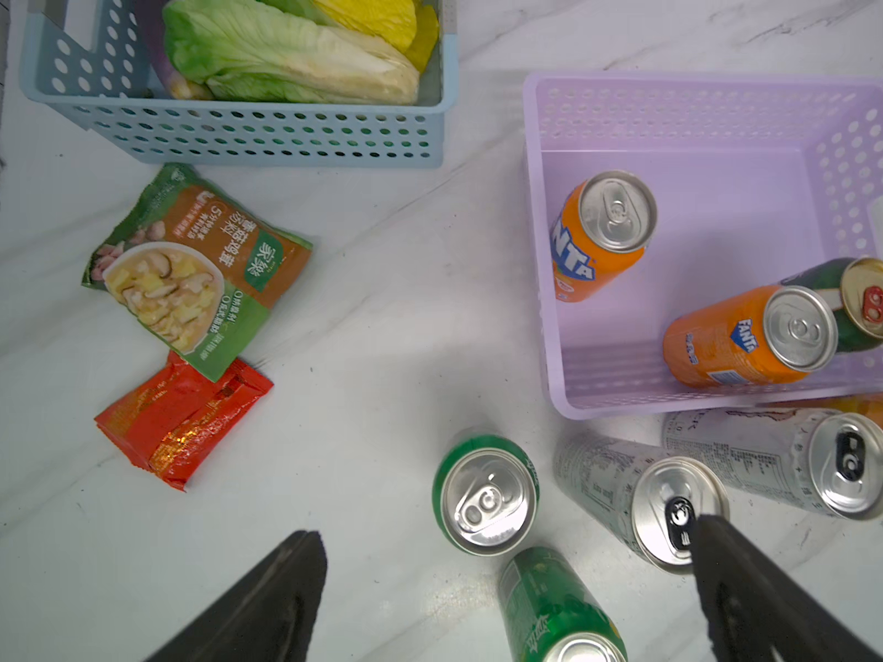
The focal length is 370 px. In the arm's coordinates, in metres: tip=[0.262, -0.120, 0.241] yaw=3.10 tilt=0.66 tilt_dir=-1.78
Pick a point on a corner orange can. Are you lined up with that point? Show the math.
Corner orange can: pixel (606, 222)
Going straight down, the gripper lands at: (459, 469)
Error right in the image ≈ 0.092 m
Error up in the image ≈ 0.141 m
Image right, in the arm's axes = (cos(yaw), sin(yaw)) = (cos(3.10), sin(3.10)) = (-0.999, 0.042)
Image up, in the arm's axes = (-sin(yaw), cos(yaw)) = (-0.042, -0.999)
Move = error right × image right + error up × image up = 0.092 × (-0.999, 0.042) + 0.141 × (-0.042, -0.999) = (-0.098, -0.137) m
Goal = tip + move = (0.262, -0.120) + (-0.098, -0.137) = (0.164, -0.257) m
Distance to move = √((-0.098)² + (-0.137)²) = 0.168 m
Lined up (within 0.02 m)? 0.168 ≥ 0.02, so no
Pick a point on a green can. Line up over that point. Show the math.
Green can: pixel (863, 288)
Going straight down, the gripper lands at: (459, 469)
Error right in the image ≈ 0.271 m
Error up in the image ≈ 0.105 m
Image right, in the arm's axes = (cos(yaw), sin(yaw)) = (cos(3.10), sin(3.10)) = (-0.999, 0.042)
Image up, in the arm's axes = (-sin(yaw), cos(yaw)) = (-0.042, -0.999)
Move = error right × image right + error up × image up = 0.271 × (-0.999, 0.042) + 0.105 × (-0.042, -0.999) = (-0.275, -0.094) m
Goal = tip + move = (0.262, -0.120) + (-0.275, -0.094) = (-0.013, -0.214) m
Distance to move = √((-0.275)² + (-0.094)²) = 0.291 m
Lined up to begin with (within 0.02 m)? 0.291 ≥ 0.02, so no
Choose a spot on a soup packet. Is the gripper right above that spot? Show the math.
Soup packet: pixel (197, 265)
Going straight down, the gripper lands at: (459, 469)
Error right in the image ≈ -0.206 m
Error up in the image ≈ 0.137 m
Image right, in the arm's axes = (cos(yaw), sin(yaw)) = (cos(3.10), sin(3.10)) = (-0.999, 0.042)
Image up, in the arm's axes = (-sin(yaw), cos(yaw)) = (-0.042, -0.999)
Move = error right × image right + error up × image up = -0.206 × (-0.999, 0.042) + 0.137 × (-0.042, -0.999) = (0.200, -0.146) m
Goal = tip + move = (0.262, -0.120) + (0.200, -0.146) = (0.462, -0.266) m
Distance to move = √(0.200² + (-0.146)²) = 0.248 m
Lined up (within 0.02 m)? 0.248 ≥ 0.02, so no
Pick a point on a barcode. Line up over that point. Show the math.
Barcode: pixel (727, 378)
Going straight down, the gripper lands at: (459, 469)
Error right in the image ≈ 0.199 m
Error up in the image ≈ 0.051 m
Image right, in the arm's axes = (cos(yaw), sin(yaw)) = (cos(3.10), sin(3.10)) = (-0.999, 0.042)
Image up, in the arm's axes = (-sin(yaw), cos(yaw)) = (-0.042, -0.999)
Move = error right × image right + error up × image up = 0.199 × (-0.999, 0.042) + 0.051 × (-0.042, -0.999) = (-0.201, -0.043) m
Goal = tip + move = (0.262, -0.120) + (-0.201, -0.043) = (0.061, -0.163) m
Distance to move = √((-0.201)² + (-0.043)²) = 0.206 m
Lined up to begin with (within 0.02 m)? 0.206 ≥ 0.02, so no
